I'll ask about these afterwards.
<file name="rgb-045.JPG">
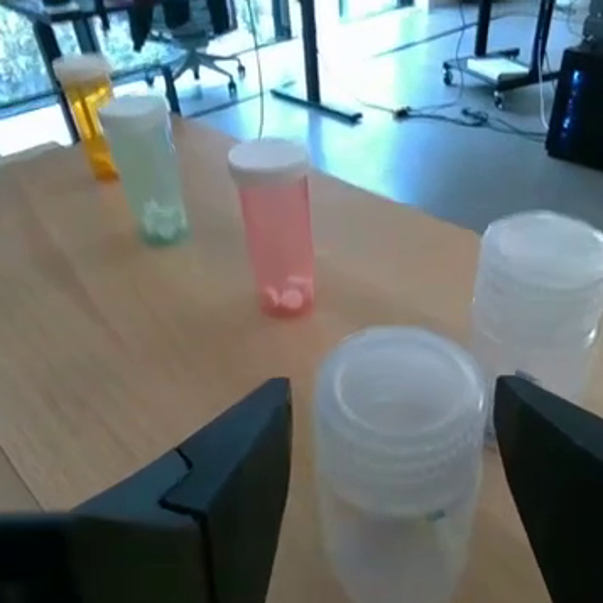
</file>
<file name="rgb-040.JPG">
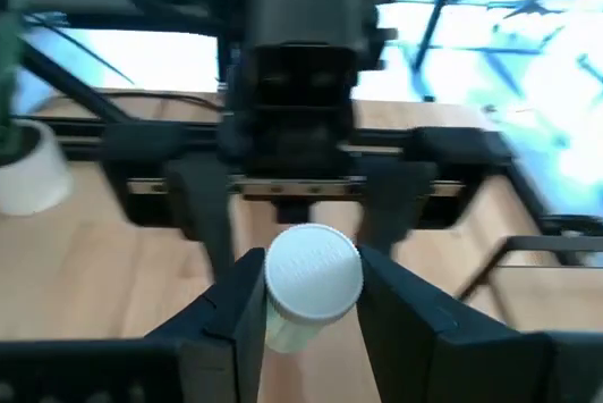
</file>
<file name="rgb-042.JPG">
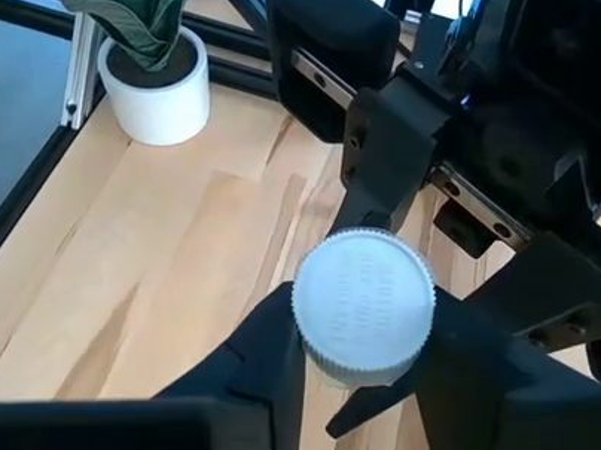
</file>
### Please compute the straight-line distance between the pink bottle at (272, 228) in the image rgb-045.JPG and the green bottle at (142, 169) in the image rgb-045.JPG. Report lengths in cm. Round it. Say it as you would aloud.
Eight centimetres

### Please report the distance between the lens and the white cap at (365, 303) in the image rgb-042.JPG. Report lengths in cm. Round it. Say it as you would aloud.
Nine centimetres

